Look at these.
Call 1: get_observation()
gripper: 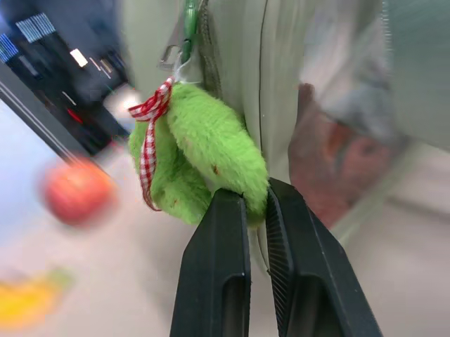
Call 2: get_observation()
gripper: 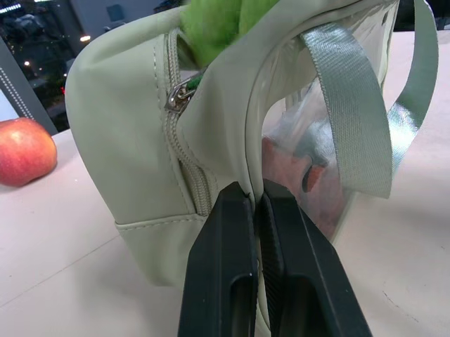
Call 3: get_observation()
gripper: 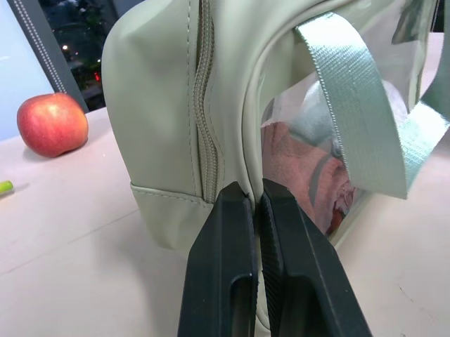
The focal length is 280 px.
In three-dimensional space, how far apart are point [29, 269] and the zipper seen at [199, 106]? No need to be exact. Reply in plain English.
Close to 8 inches.
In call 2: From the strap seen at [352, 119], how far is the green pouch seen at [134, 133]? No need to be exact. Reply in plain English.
Around 3 inches.
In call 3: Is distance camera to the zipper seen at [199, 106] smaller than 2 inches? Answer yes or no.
no
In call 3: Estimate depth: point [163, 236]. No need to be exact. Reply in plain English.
Roughly 6 inches from the viewpoint.
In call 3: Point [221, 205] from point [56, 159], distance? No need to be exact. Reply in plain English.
approx 15 inches
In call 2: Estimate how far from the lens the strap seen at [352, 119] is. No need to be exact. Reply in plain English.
Roughly 3 inches.
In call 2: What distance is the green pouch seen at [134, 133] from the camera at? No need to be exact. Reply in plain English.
The camera is 4 inches from the green pouch seen at [134, 133].
